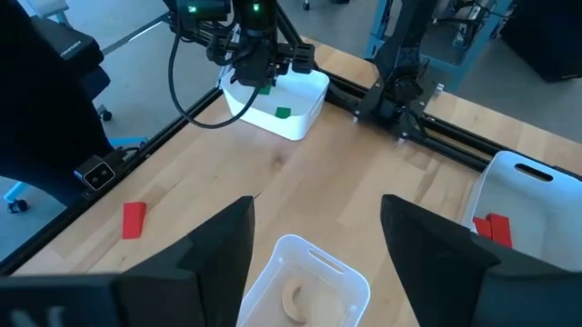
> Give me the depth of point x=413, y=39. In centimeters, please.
48.0 cm
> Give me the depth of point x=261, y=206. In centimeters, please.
52.7 cm
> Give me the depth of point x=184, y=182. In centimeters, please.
55.2 cm
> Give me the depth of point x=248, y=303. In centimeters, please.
42.0 cm
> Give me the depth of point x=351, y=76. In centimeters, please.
73.7 cm
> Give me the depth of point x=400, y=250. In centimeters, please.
9.1 cm
